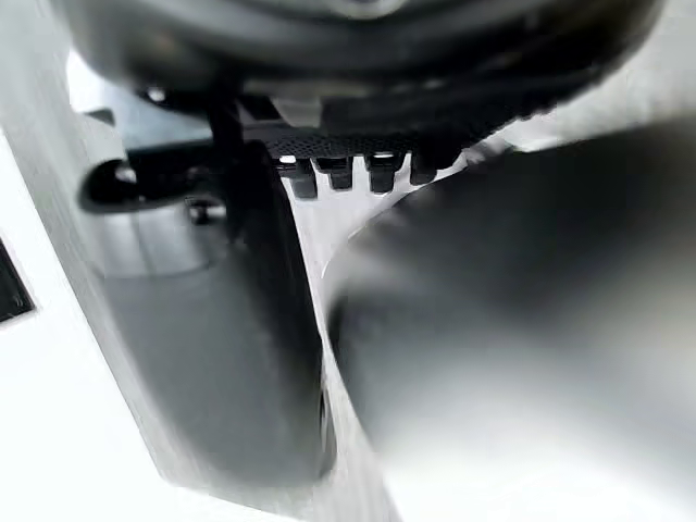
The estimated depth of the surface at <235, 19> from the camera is 41 mm.
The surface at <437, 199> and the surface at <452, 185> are 11 mm apart.
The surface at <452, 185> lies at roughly 148 mm from the camera.
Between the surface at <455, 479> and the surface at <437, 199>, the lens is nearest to the surface at <455, 479>.
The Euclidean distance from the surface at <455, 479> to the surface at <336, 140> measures 82 mm.
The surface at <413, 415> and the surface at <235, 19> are 89 mm apart.
